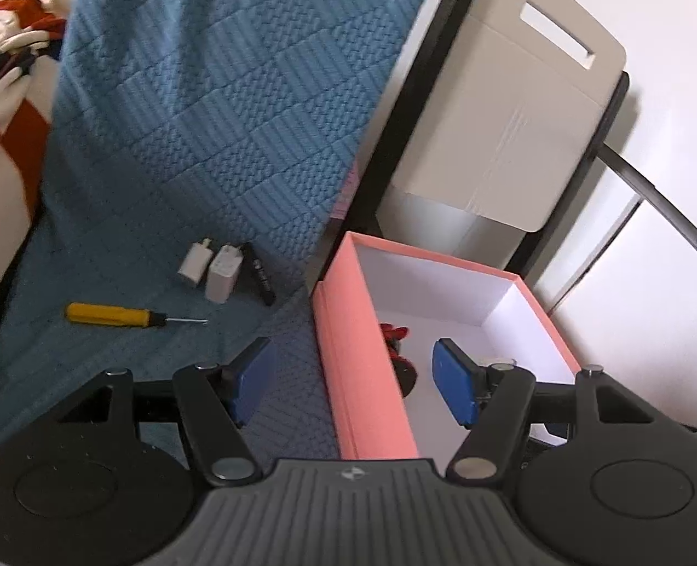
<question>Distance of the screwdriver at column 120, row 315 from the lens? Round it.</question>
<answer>Close to 37 cm.</answer>
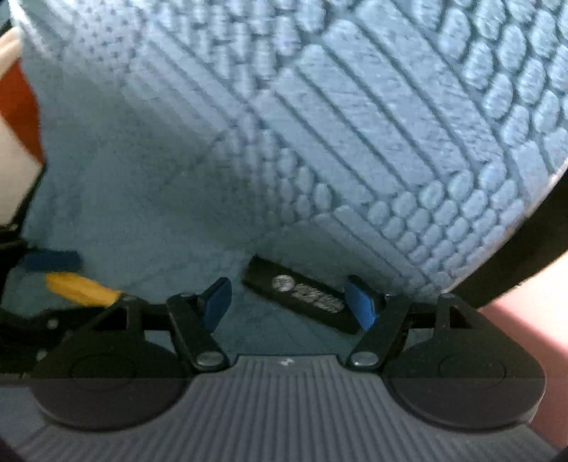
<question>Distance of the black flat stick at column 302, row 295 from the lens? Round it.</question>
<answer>Close to 16 cm.</answer>
